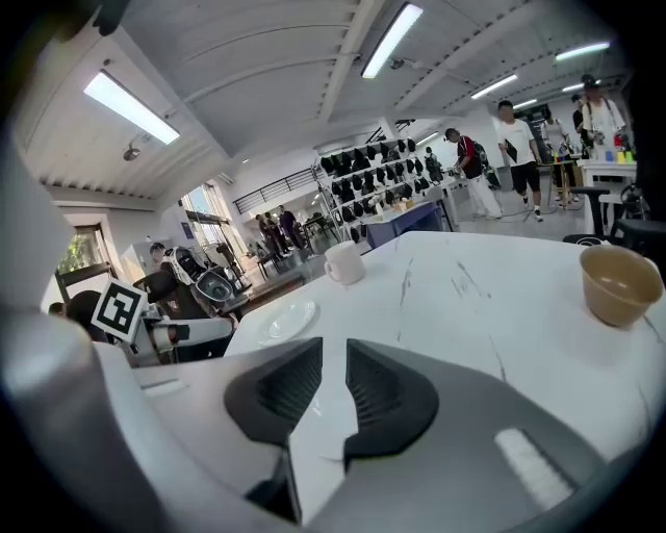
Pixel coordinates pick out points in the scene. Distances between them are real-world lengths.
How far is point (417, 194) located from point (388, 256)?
297.1 centimetres

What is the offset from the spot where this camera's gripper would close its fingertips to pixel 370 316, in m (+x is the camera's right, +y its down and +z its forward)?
(0.064, 0.039, 0.145)

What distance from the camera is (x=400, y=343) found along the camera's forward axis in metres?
0.180

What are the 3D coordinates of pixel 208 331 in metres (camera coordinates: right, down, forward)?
(-0.168, 0.092, 0.162)

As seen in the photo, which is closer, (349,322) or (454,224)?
(349,322)

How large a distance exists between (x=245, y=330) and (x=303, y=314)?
0.190m

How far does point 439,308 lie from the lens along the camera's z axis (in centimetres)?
19.9

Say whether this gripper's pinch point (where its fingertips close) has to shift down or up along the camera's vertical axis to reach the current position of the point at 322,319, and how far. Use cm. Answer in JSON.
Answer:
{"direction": "down", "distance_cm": 6.1}

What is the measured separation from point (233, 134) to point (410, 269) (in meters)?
3.142

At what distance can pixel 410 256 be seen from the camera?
396 millimetres

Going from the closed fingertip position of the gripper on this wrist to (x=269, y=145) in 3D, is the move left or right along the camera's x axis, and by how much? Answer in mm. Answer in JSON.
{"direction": "left", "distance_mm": 1243}

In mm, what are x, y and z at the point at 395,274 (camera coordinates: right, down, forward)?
(135, 29, 346)

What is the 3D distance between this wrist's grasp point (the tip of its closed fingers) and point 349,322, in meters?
0.166

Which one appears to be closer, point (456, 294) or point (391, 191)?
point (456, 294)

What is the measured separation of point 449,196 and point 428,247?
266.6 centimetres

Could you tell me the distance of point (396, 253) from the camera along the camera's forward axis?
1.480ft

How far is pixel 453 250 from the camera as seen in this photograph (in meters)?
0.322

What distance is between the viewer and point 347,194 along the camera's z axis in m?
2.432

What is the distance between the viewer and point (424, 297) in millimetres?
237

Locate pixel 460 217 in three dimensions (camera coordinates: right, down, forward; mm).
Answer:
(2457, -888, 2599)

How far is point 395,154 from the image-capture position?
268.1 cm

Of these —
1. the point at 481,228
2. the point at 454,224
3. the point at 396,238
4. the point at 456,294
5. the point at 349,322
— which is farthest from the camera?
the point at 454,224

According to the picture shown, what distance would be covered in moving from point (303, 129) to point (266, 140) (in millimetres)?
717

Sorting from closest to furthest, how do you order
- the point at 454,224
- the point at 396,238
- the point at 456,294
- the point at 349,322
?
1. the point at 456,294
2. the point at 349,322
3. the point at 396,238
4. the point at 454,224

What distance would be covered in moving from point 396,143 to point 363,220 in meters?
1.731

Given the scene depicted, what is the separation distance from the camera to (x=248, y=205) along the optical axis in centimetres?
414.9
